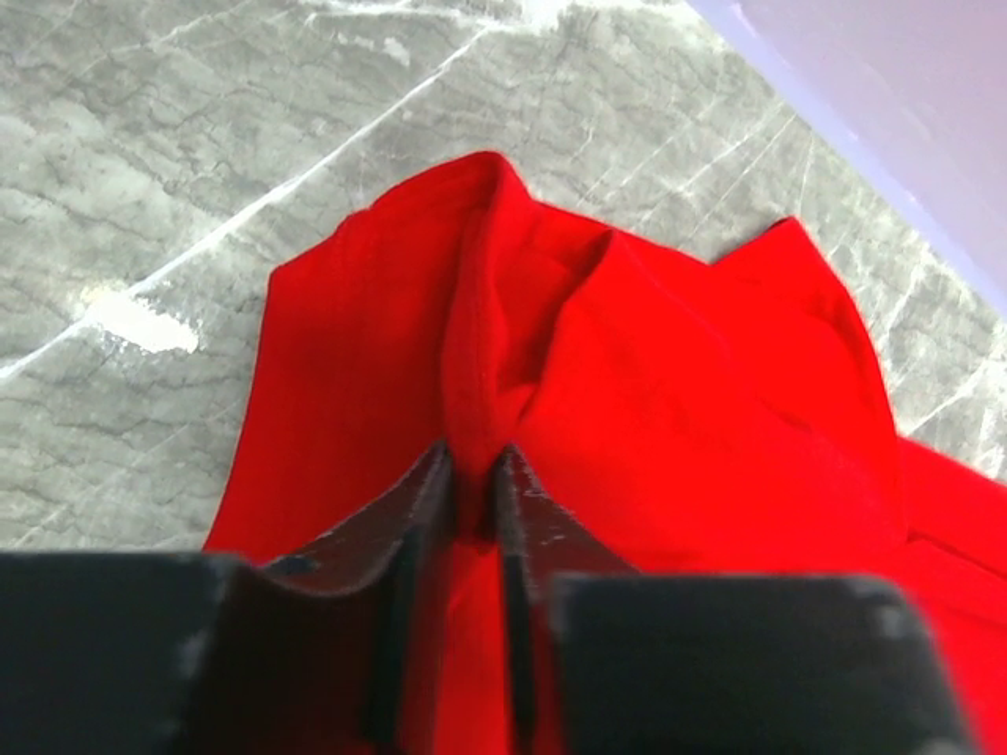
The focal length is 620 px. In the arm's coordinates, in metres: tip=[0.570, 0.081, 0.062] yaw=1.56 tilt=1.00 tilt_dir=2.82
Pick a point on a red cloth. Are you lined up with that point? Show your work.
Red cloth: pixel (697, 405)
Spot straight below the gripper: (475, 454)
Offset right in the image ≈ 0.089 m
Offset up in the image ≈ 0.012 m
Image right, in the arm's axes = (cos(yaw), sin(yaw)) = (cos(1.56), sin(1.56)) = (0.011, 1.000)
Image up, in the arm's axes = (-sin(yaw), cos(yaw)) = (-1.000, 0.011)
Move = offset right * image right + offset up * image up = 0.089 * (0.011, 1.000) + 0.012 * (-1.000, 0.011) = (-0.011, 0.089) m
New position = tip + move = (0.570, 0.081) + (-0.011, 0.089) = (0.559, 0.170) m
Distance to move = sqrt((-0.011)^2 + 0.089^2) = 0.090 m
Lined up (within 0.02 m)? 0.090 >= 0.02, so no
